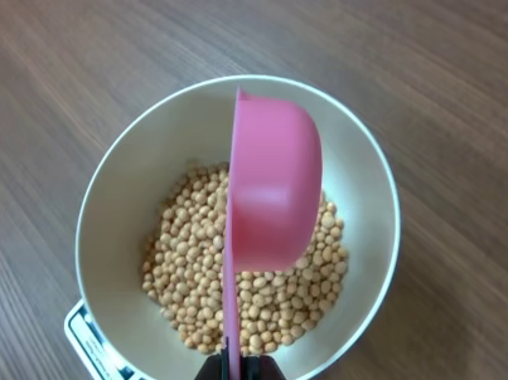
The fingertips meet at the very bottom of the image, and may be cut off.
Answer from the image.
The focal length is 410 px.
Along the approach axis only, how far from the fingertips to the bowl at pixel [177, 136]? About 7.0 inches
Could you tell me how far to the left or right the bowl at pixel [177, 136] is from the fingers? Left by 1.6 inches
